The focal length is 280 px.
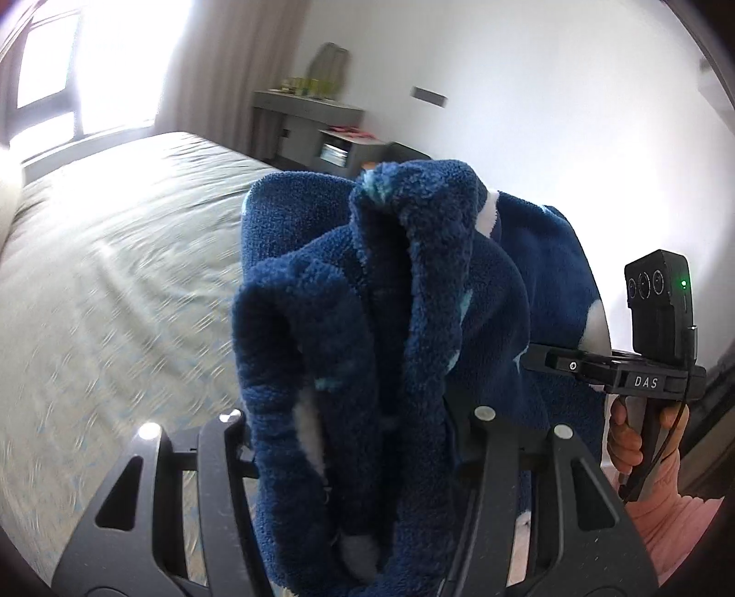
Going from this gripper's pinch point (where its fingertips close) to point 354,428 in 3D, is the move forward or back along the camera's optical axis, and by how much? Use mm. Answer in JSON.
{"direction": "back", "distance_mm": 59}

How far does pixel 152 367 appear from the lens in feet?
0.910

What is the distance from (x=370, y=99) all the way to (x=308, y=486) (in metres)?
2.426

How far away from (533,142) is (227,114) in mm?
2425

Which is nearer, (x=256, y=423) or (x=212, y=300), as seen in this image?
(x=256, y=423)

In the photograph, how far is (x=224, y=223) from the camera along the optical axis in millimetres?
535

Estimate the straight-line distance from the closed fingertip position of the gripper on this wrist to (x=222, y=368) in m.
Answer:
0.256

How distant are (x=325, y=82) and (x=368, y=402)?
2607mm

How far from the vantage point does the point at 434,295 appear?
7.0 centimetres

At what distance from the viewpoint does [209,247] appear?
1.535 ft

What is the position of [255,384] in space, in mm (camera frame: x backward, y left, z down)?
(-74, 29, 26)

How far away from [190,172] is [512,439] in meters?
0.922

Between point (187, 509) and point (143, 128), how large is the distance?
96.81 inches

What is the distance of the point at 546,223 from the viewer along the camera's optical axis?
15.7cm

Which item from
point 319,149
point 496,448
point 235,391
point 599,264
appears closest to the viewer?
point 496,448

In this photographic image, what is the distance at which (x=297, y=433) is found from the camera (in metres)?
0.072

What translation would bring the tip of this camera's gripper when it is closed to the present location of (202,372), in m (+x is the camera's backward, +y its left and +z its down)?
(-0.173, 0.190, 0.062)

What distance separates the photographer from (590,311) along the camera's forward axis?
14.1cm

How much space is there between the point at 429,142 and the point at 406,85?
19.31 inches

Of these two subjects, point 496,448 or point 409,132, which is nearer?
point 496,448

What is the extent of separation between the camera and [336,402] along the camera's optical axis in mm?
70

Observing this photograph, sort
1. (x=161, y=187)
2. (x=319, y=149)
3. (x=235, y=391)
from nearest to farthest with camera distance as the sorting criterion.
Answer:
(x=235, y=391)
(x=161, y=187)
(x=319, y=149)

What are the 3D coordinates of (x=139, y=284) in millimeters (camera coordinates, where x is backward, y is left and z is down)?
(-357, 348, -14)

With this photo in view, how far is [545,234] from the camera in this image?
15.8 cm

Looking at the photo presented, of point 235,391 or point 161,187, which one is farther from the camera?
point 161,187

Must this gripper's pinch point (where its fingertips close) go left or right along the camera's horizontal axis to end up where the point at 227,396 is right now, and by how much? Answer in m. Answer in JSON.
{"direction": "left", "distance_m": 0.151}

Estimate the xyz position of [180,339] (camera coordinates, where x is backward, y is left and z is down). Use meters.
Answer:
(-0.322, 0.235, 0.061)
